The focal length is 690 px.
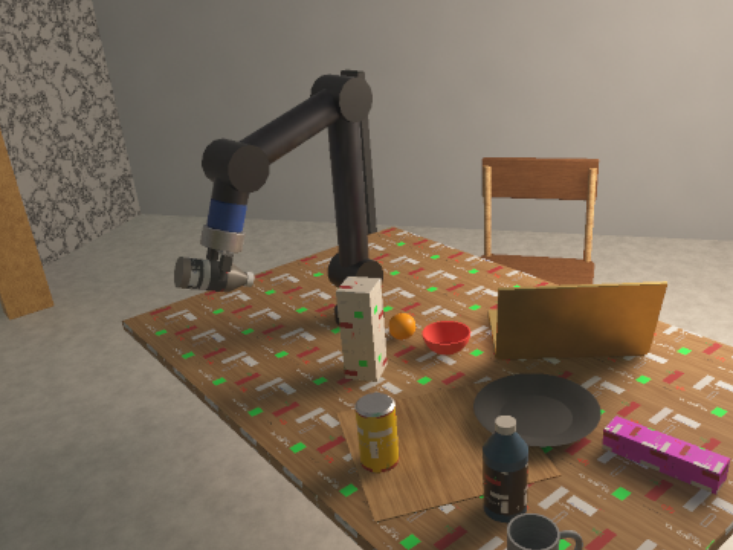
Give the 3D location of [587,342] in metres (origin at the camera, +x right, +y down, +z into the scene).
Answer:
(0.454, 0.140, 1.394)

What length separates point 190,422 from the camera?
2.628 m

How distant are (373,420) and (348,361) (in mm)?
317

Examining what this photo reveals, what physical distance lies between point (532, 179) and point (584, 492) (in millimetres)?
1642

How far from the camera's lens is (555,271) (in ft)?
8.265

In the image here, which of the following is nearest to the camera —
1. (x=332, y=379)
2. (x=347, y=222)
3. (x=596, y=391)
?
(x=596, y=391)

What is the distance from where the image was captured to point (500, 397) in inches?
51.04

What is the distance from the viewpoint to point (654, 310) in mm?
1323

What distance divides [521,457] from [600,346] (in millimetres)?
506

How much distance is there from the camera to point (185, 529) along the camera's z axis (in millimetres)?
2113

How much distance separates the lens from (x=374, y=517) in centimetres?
105.3

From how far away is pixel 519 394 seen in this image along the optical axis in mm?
1307

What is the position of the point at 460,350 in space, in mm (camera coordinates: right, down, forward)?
(202, 163, 1467)

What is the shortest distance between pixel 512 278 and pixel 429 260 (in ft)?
0.861

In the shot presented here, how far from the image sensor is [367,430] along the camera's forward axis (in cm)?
110.7

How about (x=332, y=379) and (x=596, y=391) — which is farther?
(x=332, y=379)
